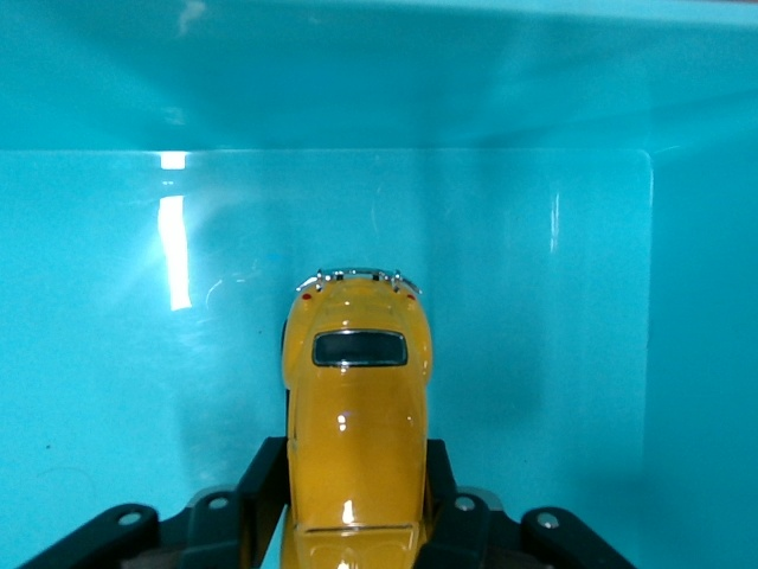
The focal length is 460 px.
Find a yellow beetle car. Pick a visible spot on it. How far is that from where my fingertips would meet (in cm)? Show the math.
Where the fingertips would meet: at (353, 463), depth: about 16.4 cm
Yellow beetle car: at (357, 343), depth: about 13.0 cm
Forward = object depth - fingertip depth = 13.0 - 16.4 = -3.4 cm
Right of the fingertips: about 0.3 cm
Down from the fingertips: about -4.7 cm
Total distance = sqrt(forward^2 + right^2 + down^2) = sqrt((-3.4)^2 + 0.3^2 + (-4.7)^2) = 5.8 cm
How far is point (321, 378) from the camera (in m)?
0.13
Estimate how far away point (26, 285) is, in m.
0.16
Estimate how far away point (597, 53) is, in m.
0.10
